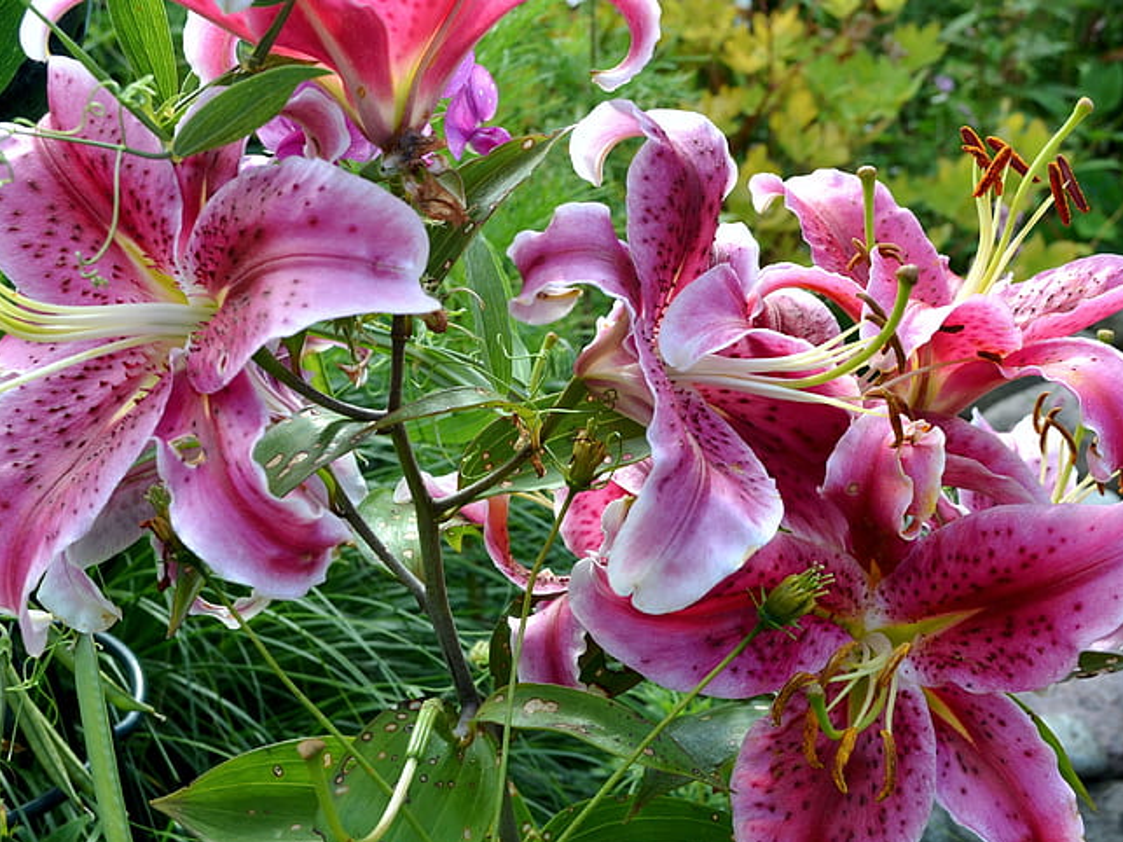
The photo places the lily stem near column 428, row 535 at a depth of 79.4cm.
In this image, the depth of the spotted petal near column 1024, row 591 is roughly 76.2cm.
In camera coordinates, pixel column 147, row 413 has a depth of 70.9cm.
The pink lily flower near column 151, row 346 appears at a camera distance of 73.5cm.
